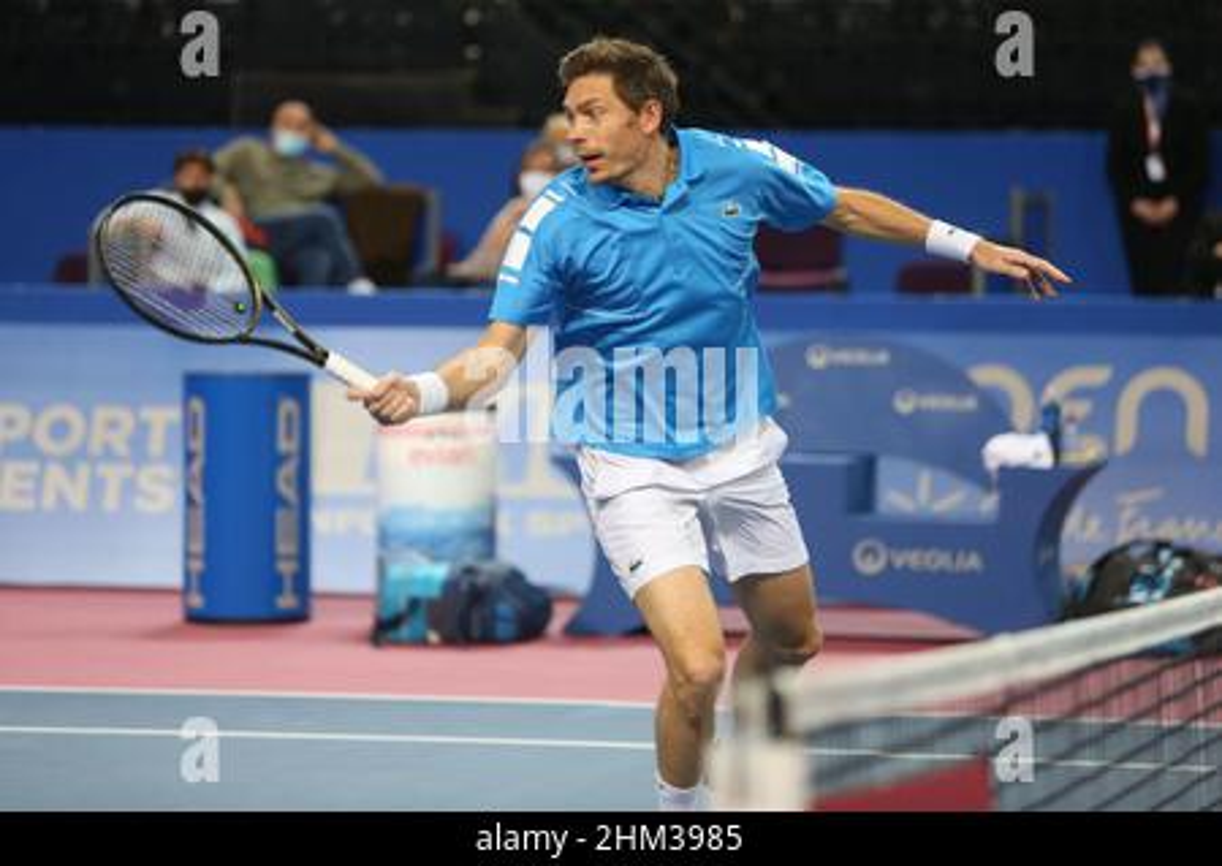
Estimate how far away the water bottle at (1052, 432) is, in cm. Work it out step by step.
Edges: (1053, 399), (1053, 465)
True span ~ 26.8 cm
Span in the image = 465 - 399 = 66 px
Focal length ~ 2780 px
Depth = focal length * true span / span in the image = 2780 * 26.8 / 66 = 1128.8 cm
